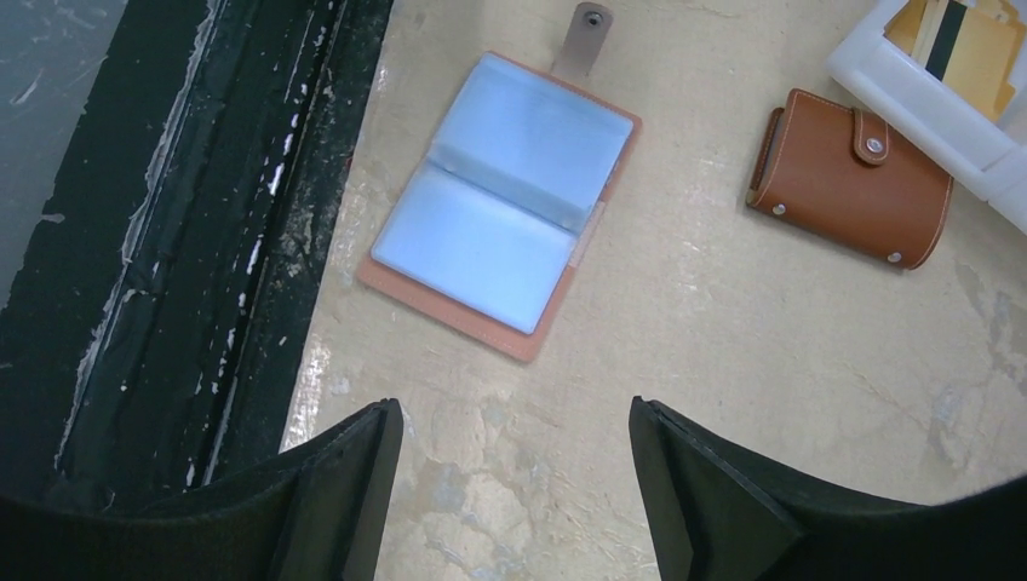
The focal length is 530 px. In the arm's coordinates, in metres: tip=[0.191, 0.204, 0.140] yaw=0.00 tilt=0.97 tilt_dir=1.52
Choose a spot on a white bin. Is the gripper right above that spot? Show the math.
White bin: pixel (979, 148)
Spot straight below the gripper: (497, 424)
Gap right in the picture ≈ 0.261 m
Gap up in the picture ≈ 0.143 m
Picture right, in the arm's axes = (cos(yaw), sin(yaw)) = (cos(0.00), sin(0.00)) = (1.000, 0.000)
Picture up, in the arm's axes = (-sin(yaw), cos(yaw)) = (0.000, 1.000)
Move = gap right × picture right + gap up × picture up = 0.261 × (1.000, 0.000) + 0.143 × (0.000, 1.000) = (0.261, 0.143) m
Goal = tip + move = (0.191, 0.204) + (0.261, 0.143) = (0.452, 0.347) m
Distance to move = √(0.261² + 0.143²) = 0.298 m
Lined up (within 0.02 m)? 0.298 ≥ 0.02, so no
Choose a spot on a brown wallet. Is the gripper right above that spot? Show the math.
Brown wallet: pixel (847, 180)
Spot straight below the gripper: (497, 424)
Gap right in the picture ≈ 0.198 m
Gap up in the picture ≈ 0.132 m
Picture right, in the arm's axes = (cos(yaw), sin(yaw)) = (cos(0.00), sin(0.00)) = (1.000, 0.000)
Picture up, in the arm's axes = (-sin(yaw), cos(yaw)) = (0.000, 1.000)
Move = gap right × picture right + gap up × picture up = 0.198 × (1.000, 0.000) + 0.132 × (0.000, 1.000) = (0.198, 0.132) m
Goal = tip + move = (0.191, 0.204) + (0.198, 0.132) = (0.389, 0.336) m
Distance to move = √(0.198² + 0.132²) = 0.238 m
Lined up (within 0.02 m)? 0.238 ≥ 0.02, so no
